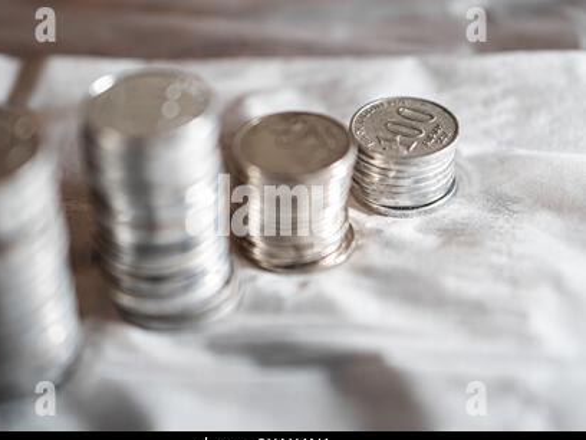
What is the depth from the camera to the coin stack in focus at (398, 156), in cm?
31.2
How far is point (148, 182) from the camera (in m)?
0.275
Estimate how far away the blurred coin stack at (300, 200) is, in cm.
29.7
